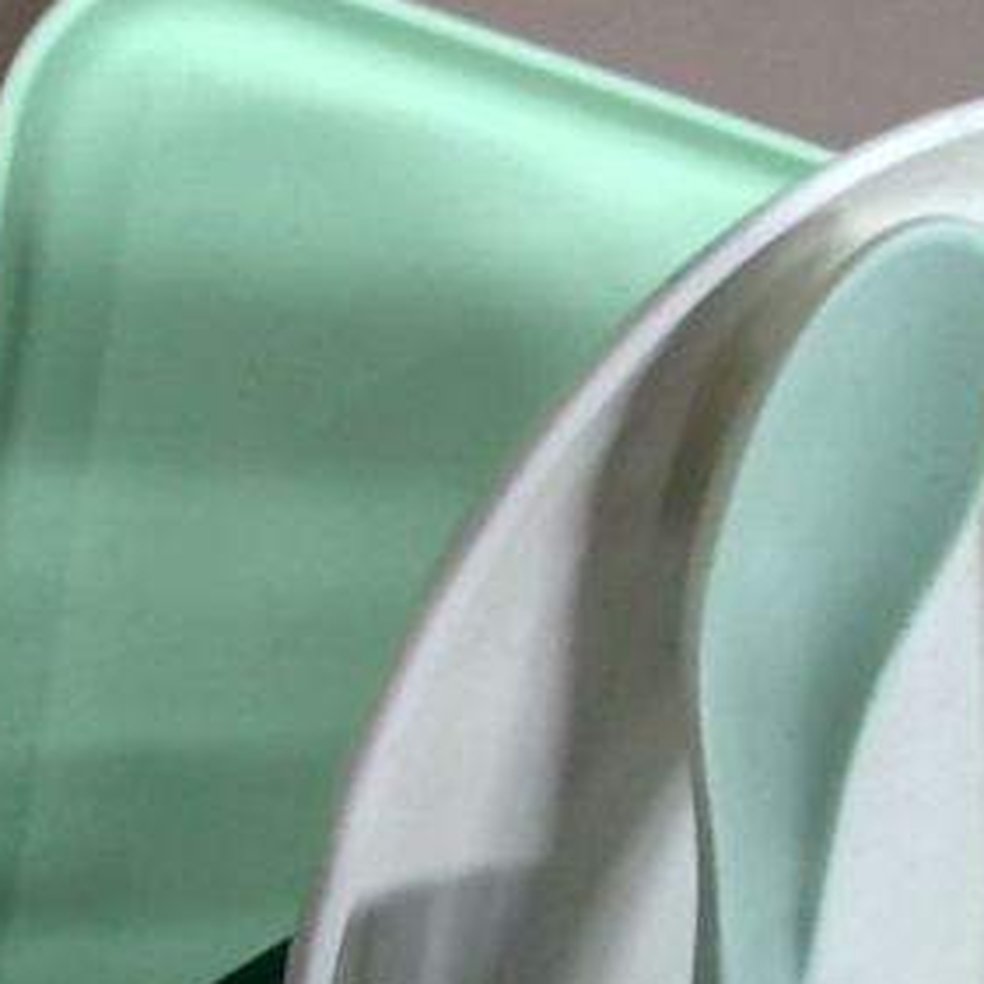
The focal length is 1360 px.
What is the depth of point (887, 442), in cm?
14.6
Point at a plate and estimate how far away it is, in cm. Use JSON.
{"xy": [502, 884], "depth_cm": 14.5}
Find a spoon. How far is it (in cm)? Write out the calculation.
Position in the image: (870, 446)
Edge pixels: (701, 922), (946, 218)
Apparent size = √((946 - 701)² + (922 - 218)²) = 745 px
True size ≈ 7.9 cm
Depth = focal length × true size / apparent size = 1360 × 7.9 / 745 = 14.4 cm
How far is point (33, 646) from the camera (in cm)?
20.7
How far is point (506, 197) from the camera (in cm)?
23.4
